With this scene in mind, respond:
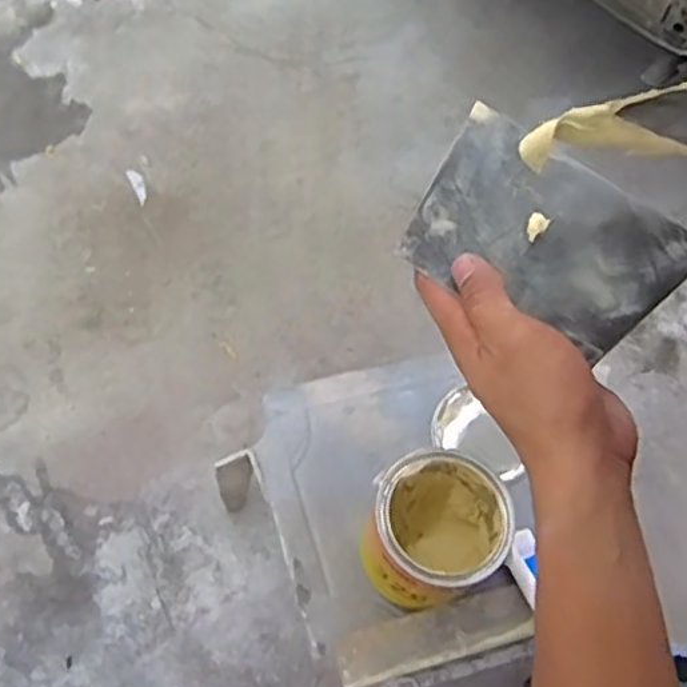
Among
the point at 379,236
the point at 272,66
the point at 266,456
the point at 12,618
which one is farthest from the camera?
the point at 272,66

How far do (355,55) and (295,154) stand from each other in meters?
0.38

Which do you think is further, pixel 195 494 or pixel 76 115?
pixel 76 115

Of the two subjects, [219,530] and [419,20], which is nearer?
[219,530]

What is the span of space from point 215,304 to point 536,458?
1410 mm

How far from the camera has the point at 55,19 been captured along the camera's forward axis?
216.4cm

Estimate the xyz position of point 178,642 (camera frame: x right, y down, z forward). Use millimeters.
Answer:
(-290, 524, 1408)

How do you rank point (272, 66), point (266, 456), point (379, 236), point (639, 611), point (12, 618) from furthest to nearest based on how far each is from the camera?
point (272, 66) > point (379, 236) > point (12, 618) > point (266, 456) > point (639, 611)

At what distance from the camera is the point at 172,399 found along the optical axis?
5.270ft

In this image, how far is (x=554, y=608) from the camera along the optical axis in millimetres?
359

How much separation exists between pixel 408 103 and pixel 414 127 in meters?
0.09

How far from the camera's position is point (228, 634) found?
1414 mm

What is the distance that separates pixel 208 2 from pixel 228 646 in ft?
5.50

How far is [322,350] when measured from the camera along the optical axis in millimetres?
1731

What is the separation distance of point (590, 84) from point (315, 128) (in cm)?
77.0

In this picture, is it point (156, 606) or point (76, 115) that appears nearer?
point (156, 606)

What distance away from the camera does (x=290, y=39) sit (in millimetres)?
2151

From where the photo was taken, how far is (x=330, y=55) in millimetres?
2129

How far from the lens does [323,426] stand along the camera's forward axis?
1.12 metres

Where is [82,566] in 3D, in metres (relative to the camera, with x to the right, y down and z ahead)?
(-0.473, 0.404, 1.457)

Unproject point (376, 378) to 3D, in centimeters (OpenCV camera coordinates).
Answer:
(4.8, 5.0, 116.6)

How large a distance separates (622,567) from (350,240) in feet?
4.98

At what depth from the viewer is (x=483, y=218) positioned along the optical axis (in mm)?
425
